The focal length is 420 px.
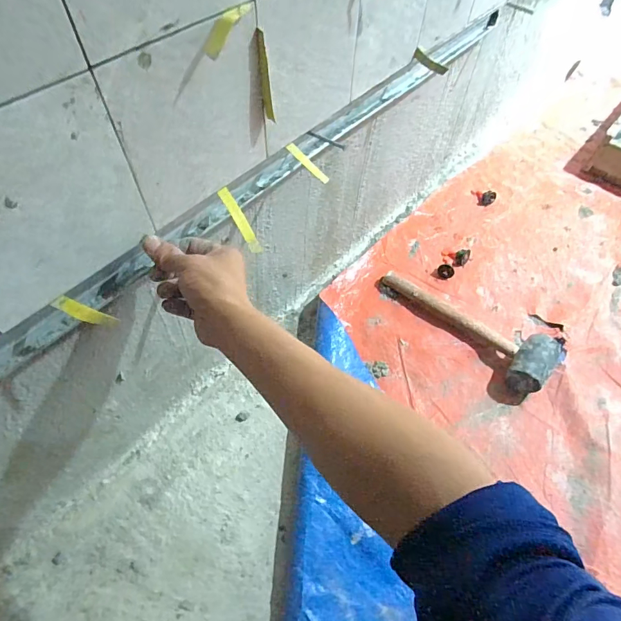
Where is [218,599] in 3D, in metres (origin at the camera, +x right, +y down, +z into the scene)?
(-0.123, 0.387, 0.559)

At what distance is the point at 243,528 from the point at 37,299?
0.44 m

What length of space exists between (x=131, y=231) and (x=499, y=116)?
1.14 meters

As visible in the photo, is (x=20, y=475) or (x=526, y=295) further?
(x=526, y=295)

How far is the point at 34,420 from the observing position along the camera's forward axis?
448 millimetres

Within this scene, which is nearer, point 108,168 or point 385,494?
point 385,494

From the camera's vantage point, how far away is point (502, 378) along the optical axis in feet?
2.39

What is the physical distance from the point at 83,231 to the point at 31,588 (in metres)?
0.52

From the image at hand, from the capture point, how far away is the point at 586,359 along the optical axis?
781 mm

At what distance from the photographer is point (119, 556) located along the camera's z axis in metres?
0.58

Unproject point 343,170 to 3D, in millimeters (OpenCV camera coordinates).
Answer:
(53, -224, 665)

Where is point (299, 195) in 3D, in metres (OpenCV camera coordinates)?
(-0.015, -0.168, 0.607)

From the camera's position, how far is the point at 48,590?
0.55 meters

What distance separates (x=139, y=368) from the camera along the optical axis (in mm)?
541

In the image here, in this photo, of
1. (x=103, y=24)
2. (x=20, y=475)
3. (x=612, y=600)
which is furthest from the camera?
(x=20, y=475)

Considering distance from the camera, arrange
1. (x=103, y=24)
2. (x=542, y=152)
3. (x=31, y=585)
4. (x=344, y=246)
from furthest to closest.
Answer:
(x=542, y=152), (x=344, y=246), (x=31, y=585), (x=103, y=24)

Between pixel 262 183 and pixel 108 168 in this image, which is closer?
pixel 108 168

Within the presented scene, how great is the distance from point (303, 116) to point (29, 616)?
2.334 ft

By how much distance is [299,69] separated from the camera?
0.42 meters

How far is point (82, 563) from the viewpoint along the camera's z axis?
57.2 cm

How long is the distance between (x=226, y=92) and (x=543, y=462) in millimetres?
697

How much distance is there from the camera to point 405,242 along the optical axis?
3.010ft

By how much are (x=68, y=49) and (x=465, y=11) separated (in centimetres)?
60.8
